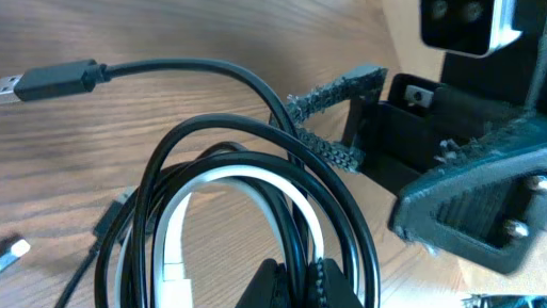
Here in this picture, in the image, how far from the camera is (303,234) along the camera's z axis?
0.10m

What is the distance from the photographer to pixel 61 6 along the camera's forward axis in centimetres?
29.7

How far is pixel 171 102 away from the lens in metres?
0.35

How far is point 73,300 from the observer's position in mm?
256

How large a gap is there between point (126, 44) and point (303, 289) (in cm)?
31.6

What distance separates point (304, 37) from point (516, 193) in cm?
47.5

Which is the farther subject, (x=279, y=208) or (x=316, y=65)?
(x=316, y=65)

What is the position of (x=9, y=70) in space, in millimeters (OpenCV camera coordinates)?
(-188, -59, 261)

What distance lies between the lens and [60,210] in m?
0.26

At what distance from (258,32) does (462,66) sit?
1.124ft

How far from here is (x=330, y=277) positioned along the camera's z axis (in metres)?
0.08

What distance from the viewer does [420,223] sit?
0.378ft

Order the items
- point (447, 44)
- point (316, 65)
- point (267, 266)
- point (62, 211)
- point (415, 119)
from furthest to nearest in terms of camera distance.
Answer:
1. point (316, 65)
2. point (62, 211)
3. point (415, 119)
4. point (447, 44)
5. point (267, 266)

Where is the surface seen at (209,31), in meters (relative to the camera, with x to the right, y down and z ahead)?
(-0.074, -0.143, 0.411)

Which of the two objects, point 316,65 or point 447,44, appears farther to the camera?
point 316,65

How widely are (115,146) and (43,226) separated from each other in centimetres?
8.1

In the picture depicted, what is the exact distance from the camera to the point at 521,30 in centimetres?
14.4
